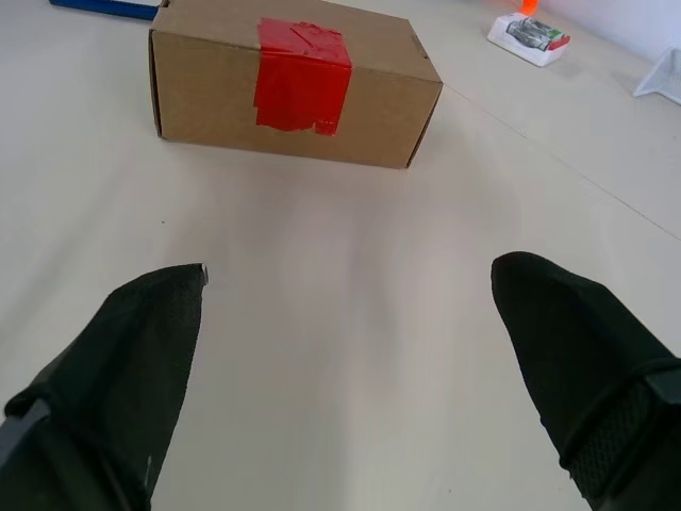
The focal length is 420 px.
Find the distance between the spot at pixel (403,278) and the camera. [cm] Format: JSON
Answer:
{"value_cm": 20.8}
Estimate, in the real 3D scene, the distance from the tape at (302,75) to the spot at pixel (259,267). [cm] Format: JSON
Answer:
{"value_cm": 10.3}
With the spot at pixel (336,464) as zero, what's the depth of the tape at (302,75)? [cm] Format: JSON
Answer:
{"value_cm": 7.4}
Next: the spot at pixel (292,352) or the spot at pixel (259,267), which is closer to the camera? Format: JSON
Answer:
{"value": "spot at pixel (292,352)"}
